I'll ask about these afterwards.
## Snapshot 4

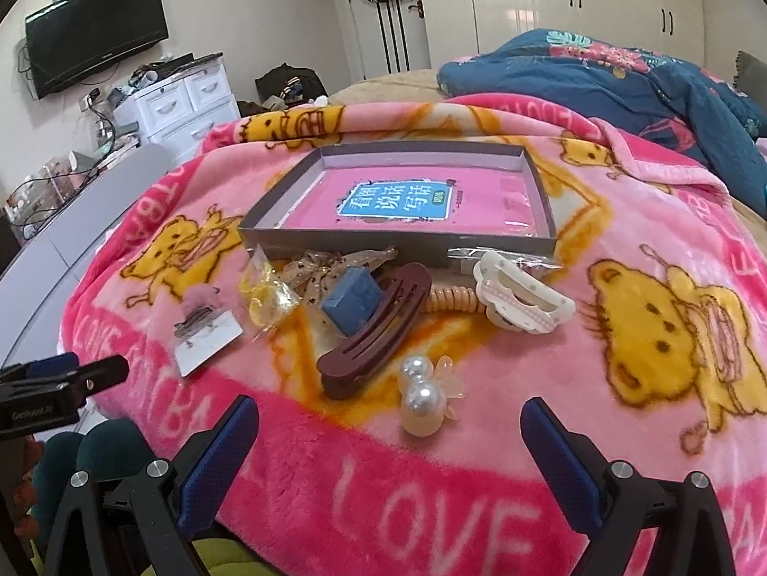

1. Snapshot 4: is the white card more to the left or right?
left
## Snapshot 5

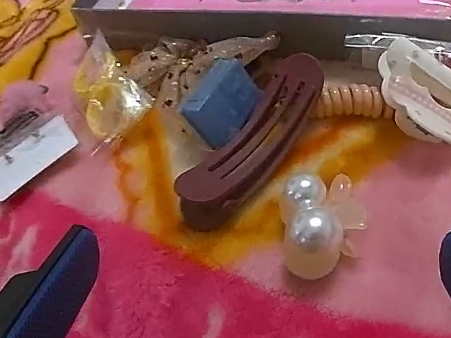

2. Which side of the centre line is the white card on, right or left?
left
